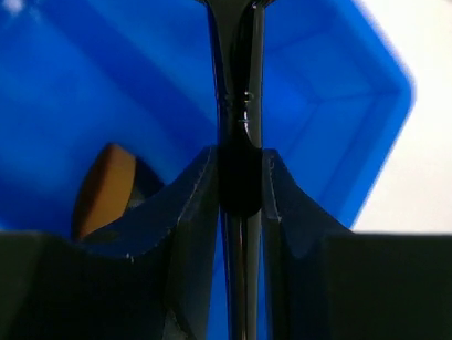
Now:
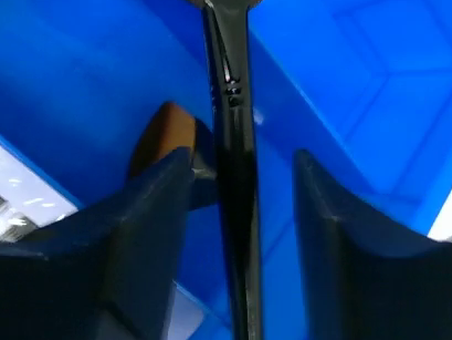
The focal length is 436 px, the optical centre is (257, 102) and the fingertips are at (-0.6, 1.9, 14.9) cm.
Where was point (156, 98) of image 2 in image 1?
[98, 141]
